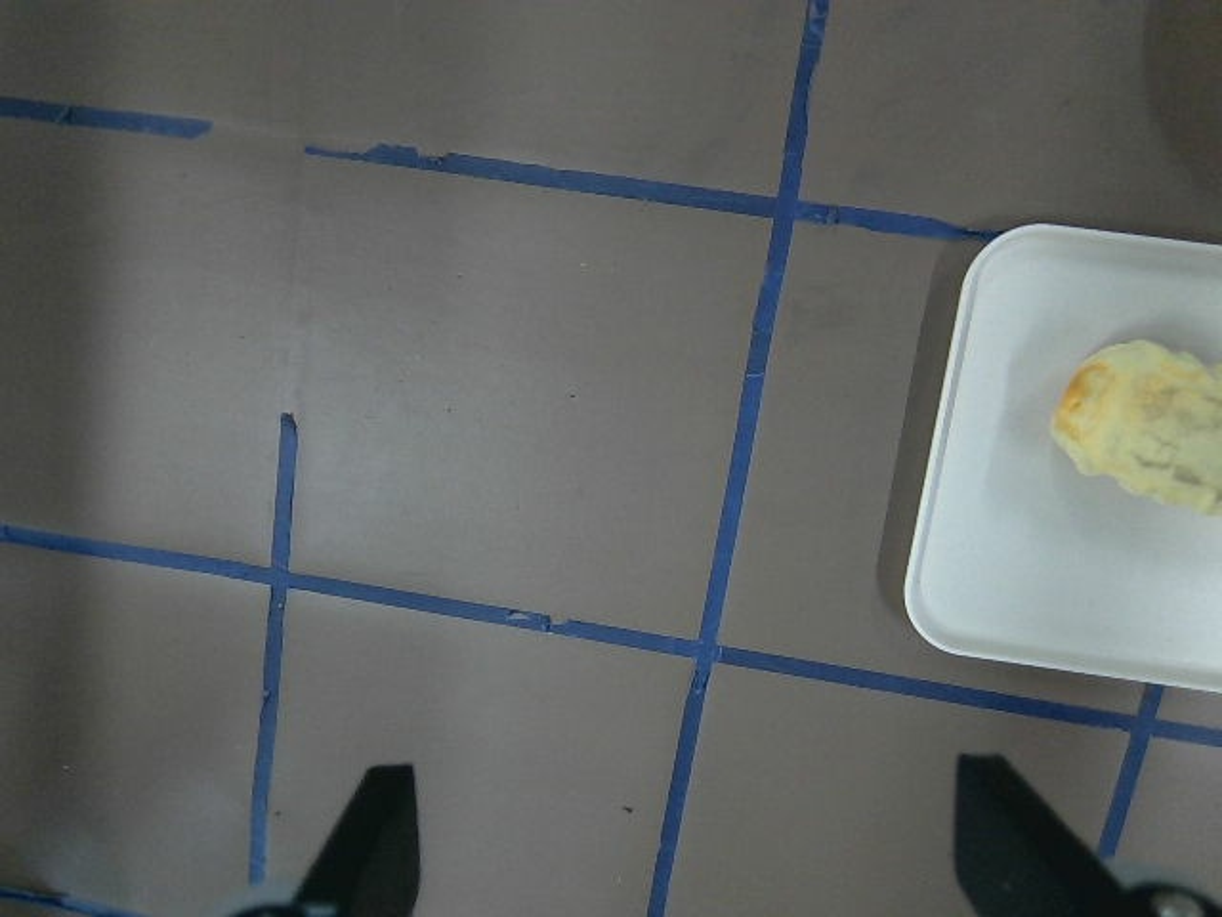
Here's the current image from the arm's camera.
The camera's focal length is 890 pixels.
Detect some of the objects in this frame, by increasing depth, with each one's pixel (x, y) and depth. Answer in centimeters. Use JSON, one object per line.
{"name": "pale yellow bread", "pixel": [1144, 415], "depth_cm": 40.6}
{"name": "white plastic tray", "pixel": [1016, 554], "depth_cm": 46.3}

